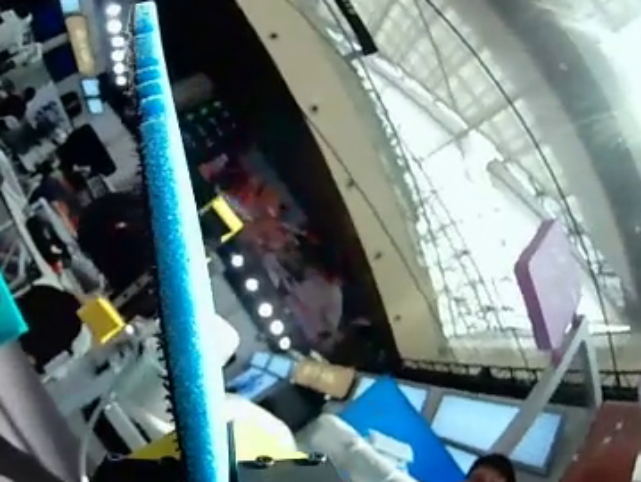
> The spot at x=265, y=349 or the spot at x=20, y=386, farther from camera?
spot at x=265, y=349
